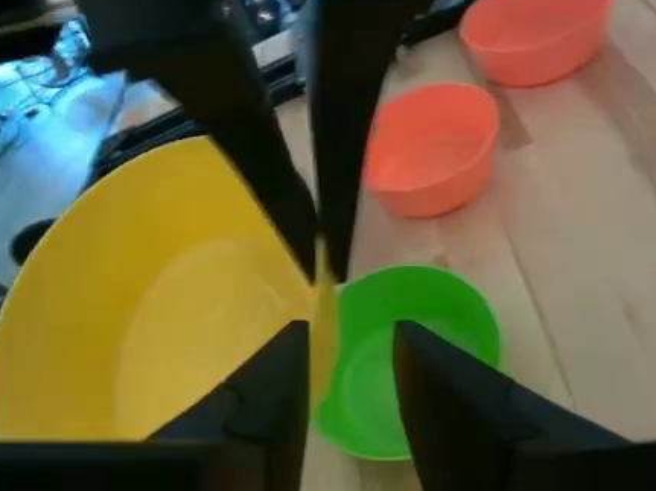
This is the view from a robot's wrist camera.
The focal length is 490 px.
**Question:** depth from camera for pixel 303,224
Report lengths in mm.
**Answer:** Depth: 130 mm.

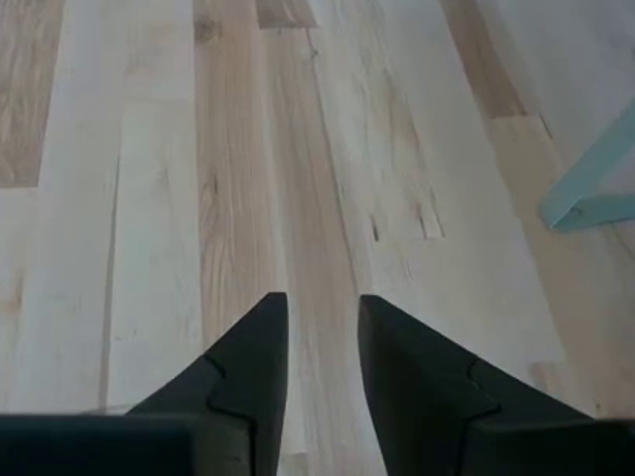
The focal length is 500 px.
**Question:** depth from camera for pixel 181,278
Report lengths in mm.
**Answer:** Depth: 251 mm.

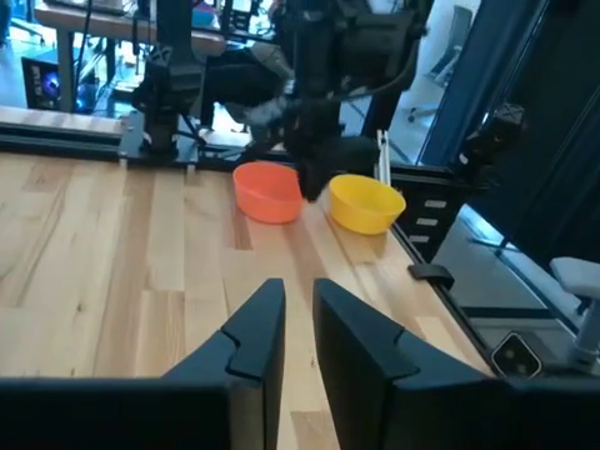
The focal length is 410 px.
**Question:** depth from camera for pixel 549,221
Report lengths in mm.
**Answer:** Depth: 2424 mm.

